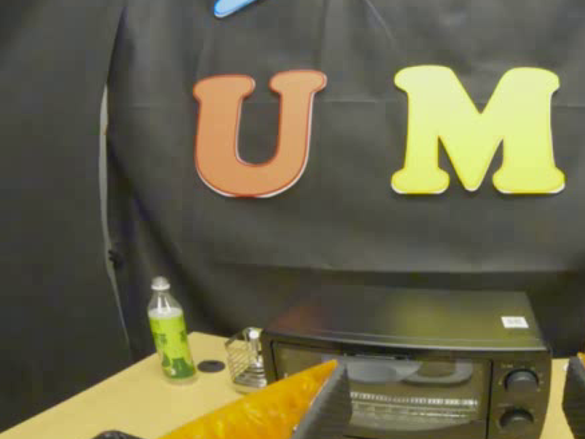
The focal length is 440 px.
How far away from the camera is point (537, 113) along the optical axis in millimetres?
753

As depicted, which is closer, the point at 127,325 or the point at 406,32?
the point at 406,32

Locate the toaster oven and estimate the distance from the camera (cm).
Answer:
(408, 371), 41.4 cm

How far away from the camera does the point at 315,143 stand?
2.945ft

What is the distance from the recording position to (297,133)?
910 millimetres

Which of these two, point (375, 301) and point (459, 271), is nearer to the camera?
point (375, 301)

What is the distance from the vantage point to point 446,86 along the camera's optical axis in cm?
82.1

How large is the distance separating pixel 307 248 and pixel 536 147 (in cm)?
51.4

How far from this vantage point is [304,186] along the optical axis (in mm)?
898

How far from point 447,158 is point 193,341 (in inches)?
27.15

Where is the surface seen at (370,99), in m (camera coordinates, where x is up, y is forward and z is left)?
(0.284, 0.871, -0.150)

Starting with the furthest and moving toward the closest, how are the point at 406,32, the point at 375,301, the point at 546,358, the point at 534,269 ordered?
the point at 406,32 > the point at 534,269 > the point at 375,301 > the point at 546,358

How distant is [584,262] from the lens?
2.282 feet

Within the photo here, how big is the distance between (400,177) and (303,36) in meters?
0.435

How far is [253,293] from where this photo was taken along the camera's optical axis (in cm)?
92.1

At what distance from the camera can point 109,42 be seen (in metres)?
1.019

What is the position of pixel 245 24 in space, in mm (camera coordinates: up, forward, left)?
(526, 978, 153)

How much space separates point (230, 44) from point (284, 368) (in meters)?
0.843
